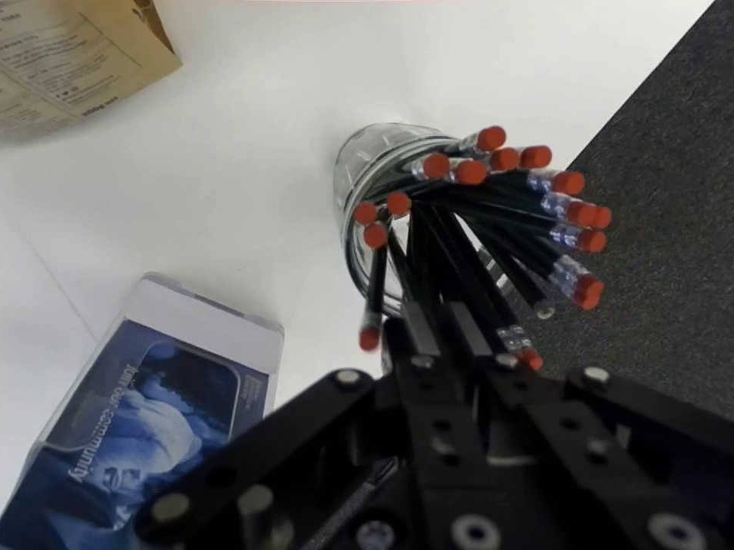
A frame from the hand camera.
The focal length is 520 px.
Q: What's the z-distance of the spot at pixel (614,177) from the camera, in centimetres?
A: about 117.4 centimetres
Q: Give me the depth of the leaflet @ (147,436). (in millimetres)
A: about 263 millimetres
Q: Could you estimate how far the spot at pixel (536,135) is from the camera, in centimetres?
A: about 35.0 centimetres
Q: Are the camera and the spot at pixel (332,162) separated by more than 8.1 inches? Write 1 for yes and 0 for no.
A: 1
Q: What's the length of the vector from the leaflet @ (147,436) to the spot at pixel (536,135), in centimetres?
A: about 29.6 centimetres
